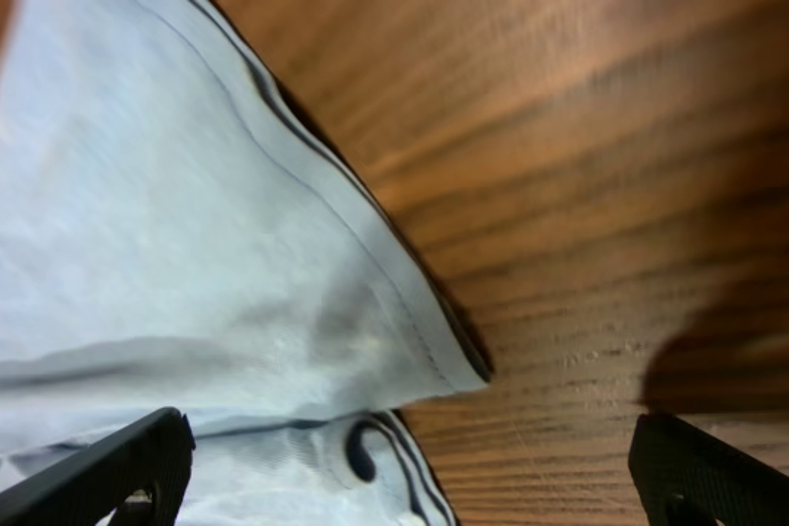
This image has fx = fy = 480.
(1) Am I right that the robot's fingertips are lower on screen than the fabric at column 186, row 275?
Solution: yes
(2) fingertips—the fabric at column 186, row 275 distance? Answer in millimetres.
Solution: about 103 millimeters
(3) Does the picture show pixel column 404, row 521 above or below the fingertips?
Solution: below
